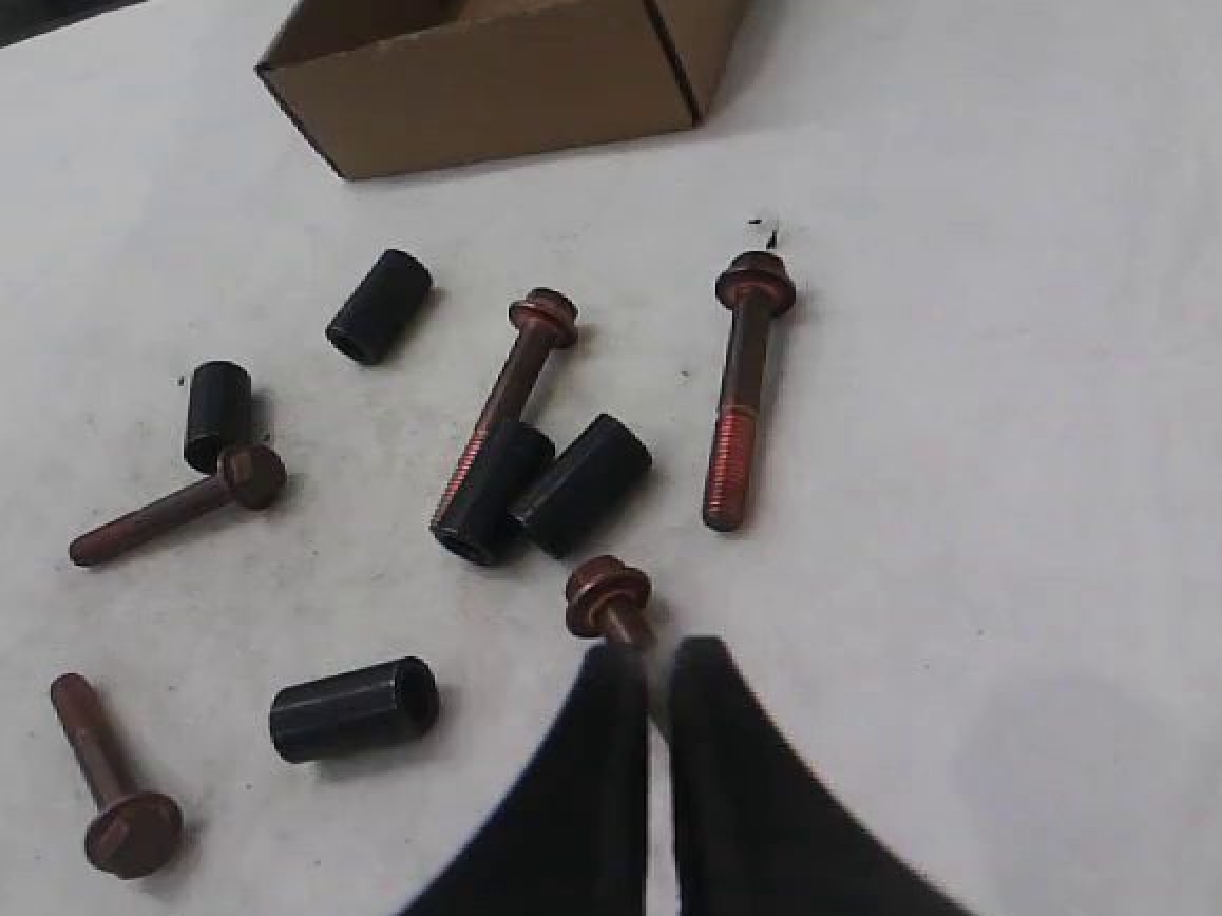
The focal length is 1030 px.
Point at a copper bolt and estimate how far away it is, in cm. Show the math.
Position in the image: (606, 589)
Edges: (609, 556), (609, 640)
Size in pixels = 640 − 556 = 84 px
True size ≈ 1.8 cm
Depth = focal length × true size ÷ size in pixels = 1030 × 1.8 ÷ 84 = 22.1 cm
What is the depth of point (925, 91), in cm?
29.8
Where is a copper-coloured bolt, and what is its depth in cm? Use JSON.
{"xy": [756, 290], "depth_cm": 26.5}
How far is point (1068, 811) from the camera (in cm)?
17.7
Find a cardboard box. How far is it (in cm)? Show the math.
Position in the image: (399, 77)
Edges: (264, 81), (718, 81)
Size in pixels = 718 − 264 = 454 px
True size ≈ 15.2 cm
Depth = focal length × true size ÷ size in pixels = 1030 × 15.2 ÷ 454 = 34.5 cm
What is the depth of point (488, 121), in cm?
34.1
